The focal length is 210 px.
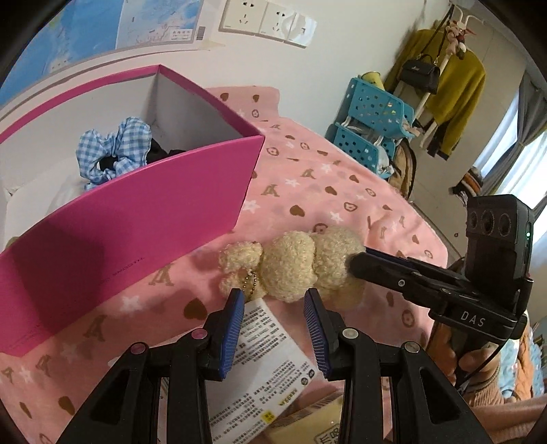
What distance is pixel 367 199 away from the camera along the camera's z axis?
30.3 cm

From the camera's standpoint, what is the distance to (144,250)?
0.126 meters

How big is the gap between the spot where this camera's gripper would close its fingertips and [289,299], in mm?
22

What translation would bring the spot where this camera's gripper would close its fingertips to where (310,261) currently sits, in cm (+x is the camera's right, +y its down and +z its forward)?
(2.5, -2.1, 1.3)

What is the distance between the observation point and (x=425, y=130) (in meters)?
0.746

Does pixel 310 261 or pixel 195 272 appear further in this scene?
pixel 195 272

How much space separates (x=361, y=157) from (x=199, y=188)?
30.58 inches

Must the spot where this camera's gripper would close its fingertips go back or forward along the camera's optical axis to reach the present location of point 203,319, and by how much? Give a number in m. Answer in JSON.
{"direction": "forward", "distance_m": 0.019}

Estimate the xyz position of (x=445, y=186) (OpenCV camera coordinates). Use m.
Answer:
(1.575, -0.500, 1.423)

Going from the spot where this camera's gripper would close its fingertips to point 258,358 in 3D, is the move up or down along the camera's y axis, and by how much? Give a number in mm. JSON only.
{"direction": "down", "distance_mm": 41}

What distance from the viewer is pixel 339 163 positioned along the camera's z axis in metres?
0.340

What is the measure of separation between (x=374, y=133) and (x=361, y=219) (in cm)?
61.6

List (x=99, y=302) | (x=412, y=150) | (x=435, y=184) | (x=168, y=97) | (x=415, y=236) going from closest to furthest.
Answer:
(x=99, y=302), (x=168, y=97), (x=415, y=236), (x=412, y=150), (x=435, y=184)

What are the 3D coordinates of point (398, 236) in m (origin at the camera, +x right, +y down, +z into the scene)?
(0.183, -0.006, 0.272)

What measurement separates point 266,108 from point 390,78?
2.832 ft

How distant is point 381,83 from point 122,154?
858 millimetres

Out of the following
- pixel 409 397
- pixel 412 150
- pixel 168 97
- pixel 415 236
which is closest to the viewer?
pixel 409 397

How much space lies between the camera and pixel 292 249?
143 mm

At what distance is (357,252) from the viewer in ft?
0.474

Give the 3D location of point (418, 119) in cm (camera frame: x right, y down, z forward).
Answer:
(72.9, -61.4, 75.0)

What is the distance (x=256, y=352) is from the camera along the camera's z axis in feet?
0.406

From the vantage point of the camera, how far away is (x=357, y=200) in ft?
0.959

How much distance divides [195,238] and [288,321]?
0.342 ft

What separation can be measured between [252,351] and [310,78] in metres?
0.635

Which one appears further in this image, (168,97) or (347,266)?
(168,97)

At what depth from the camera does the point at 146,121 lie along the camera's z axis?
24.3 cm

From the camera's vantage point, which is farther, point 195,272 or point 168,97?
point 168,97
